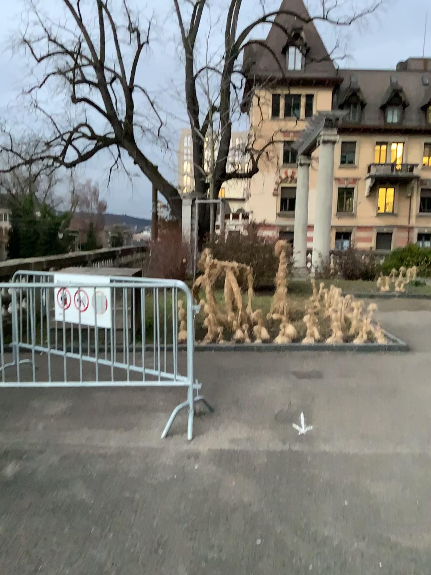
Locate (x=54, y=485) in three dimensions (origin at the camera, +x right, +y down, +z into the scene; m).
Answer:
(-0.96, 1.22, 2.86)

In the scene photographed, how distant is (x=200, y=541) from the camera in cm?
229

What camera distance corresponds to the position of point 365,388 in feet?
14.8

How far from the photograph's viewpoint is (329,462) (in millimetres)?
3057

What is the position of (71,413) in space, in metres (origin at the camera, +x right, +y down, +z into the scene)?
(-1.19, 1.10, 3.96)

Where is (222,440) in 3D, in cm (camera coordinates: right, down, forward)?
(5, 115, 344)

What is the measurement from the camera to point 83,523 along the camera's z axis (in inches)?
97.2

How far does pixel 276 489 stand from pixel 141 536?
0.82m

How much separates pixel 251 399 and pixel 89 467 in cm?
166

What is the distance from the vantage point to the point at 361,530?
237cm

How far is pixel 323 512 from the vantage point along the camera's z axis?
252 cm

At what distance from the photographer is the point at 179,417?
12.4 ft

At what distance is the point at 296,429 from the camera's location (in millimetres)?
3592

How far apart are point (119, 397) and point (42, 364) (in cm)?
78

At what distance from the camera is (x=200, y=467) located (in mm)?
3035
